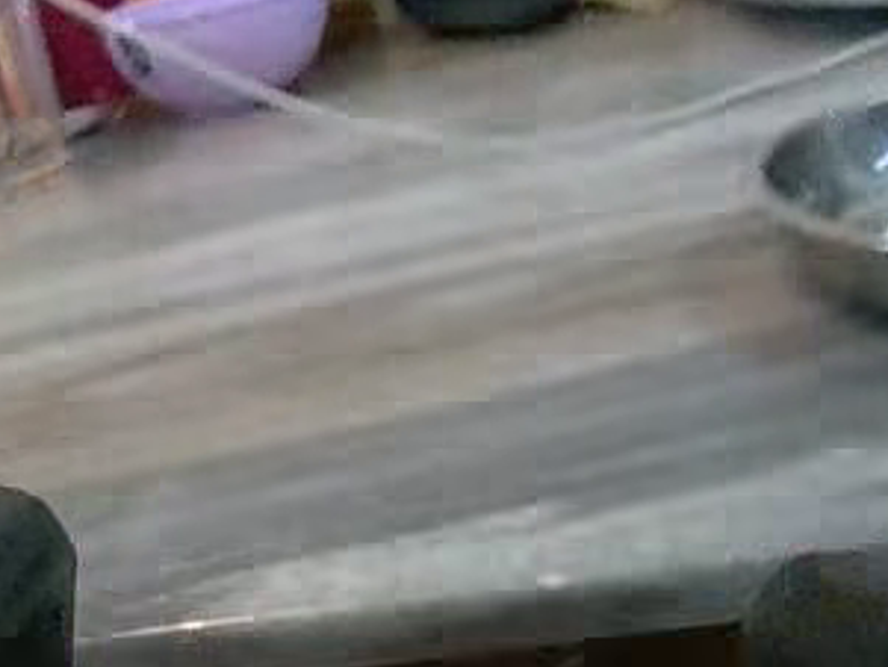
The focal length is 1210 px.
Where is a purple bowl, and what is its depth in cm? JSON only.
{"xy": [252, 22], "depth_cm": 68.0}
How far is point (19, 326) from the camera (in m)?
0.457
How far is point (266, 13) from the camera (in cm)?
68.0
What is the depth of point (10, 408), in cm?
38.8
